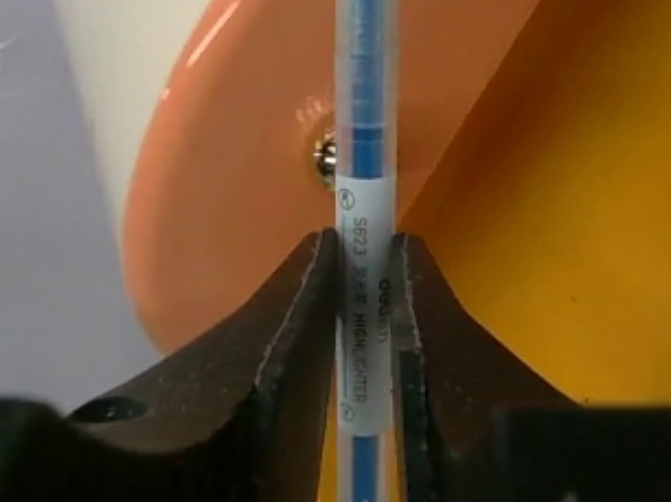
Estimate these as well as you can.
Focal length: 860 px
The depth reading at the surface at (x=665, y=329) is 26 cm.
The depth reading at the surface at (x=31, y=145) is 57 cm.
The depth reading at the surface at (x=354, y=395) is 15 cm.
